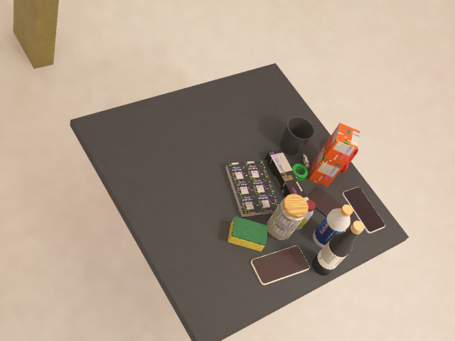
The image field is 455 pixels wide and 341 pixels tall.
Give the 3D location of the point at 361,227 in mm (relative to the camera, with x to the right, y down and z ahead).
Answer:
(336, 144, 1536)

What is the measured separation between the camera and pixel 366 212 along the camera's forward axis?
186.2 centimetres

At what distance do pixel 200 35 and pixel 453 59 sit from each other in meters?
1.553

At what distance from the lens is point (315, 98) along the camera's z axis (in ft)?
10.051

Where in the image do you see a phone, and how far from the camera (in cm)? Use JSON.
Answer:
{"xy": [279, 265], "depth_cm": 166.9}

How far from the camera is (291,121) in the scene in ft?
6.169

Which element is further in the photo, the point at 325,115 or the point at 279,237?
the point at 325,115

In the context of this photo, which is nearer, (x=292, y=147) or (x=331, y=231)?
(x=331, y=231)

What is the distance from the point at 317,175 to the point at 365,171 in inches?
43.03

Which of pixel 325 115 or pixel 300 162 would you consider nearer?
pixel 300 162

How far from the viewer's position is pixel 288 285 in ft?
5.419

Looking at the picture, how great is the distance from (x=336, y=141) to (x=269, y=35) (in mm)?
1640

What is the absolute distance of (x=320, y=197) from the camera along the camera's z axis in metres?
1.846

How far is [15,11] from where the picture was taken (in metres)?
2.624

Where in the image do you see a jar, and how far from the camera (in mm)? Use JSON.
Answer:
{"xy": [287, 217], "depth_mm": 1630}

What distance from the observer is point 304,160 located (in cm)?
189.8

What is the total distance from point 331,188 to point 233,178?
326 millimetres

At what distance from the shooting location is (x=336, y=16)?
3498 millimetres

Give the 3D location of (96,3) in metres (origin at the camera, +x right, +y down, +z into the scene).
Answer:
(-0.643, -0.821, 3.000)
